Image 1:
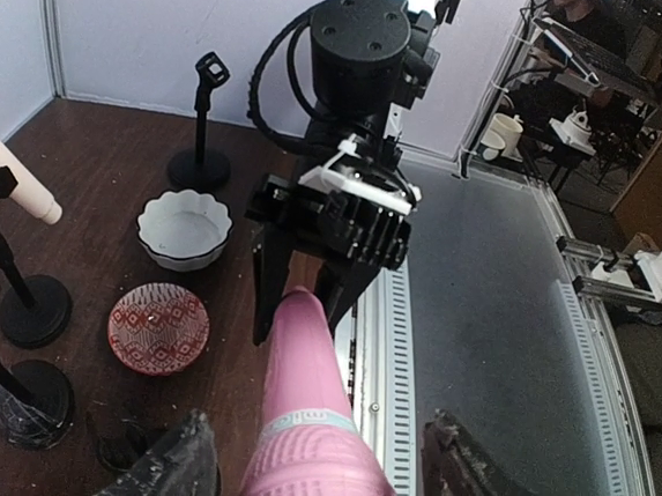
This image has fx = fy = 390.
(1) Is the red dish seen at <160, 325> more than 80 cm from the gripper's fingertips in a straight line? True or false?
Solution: False.
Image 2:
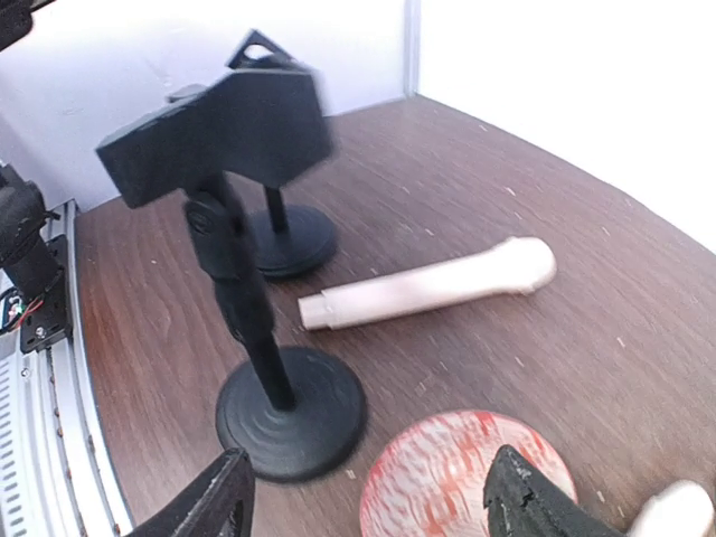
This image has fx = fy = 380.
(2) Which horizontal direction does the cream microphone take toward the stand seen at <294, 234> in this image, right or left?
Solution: Left.
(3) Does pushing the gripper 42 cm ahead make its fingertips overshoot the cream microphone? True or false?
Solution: True.
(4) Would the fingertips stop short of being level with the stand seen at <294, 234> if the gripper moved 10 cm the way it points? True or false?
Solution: True.
